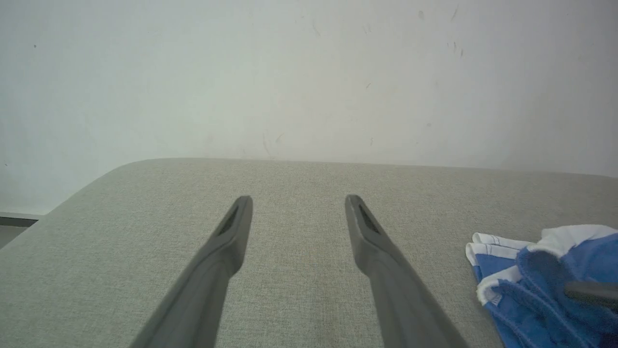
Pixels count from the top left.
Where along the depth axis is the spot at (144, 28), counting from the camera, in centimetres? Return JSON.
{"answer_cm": 48.8}
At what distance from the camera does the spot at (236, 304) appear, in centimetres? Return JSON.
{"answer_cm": 19.8}
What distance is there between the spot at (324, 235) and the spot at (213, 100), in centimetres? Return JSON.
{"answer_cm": 44.5}
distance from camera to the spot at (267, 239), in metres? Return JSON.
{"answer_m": 0.260}
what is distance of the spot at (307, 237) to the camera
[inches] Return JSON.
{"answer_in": 10.3}
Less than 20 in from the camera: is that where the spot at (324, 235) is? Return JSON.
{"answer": true}
